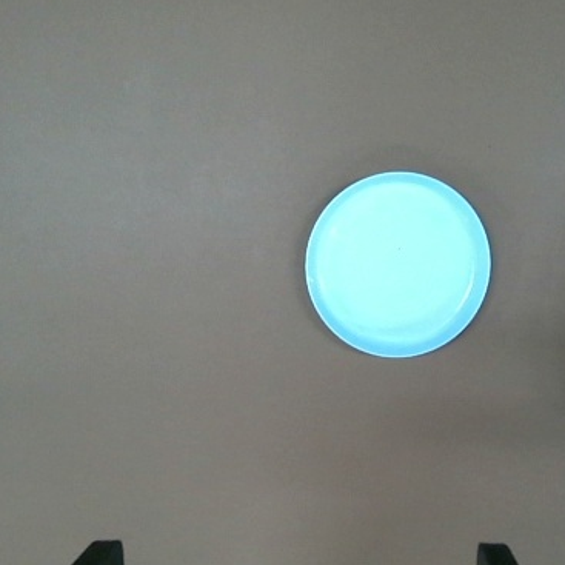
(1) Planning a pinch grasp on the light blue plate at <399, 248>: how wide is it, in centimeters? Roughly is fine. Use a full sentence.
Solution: The span of the light blue plate at <399, 248> from edge to edge is 19 centimeters.
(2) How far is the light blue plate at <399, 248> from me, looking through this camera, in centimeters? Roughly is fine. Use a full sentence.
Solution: The light blue plate at <399, 248> has a depth from the camera of 61 centimeters.
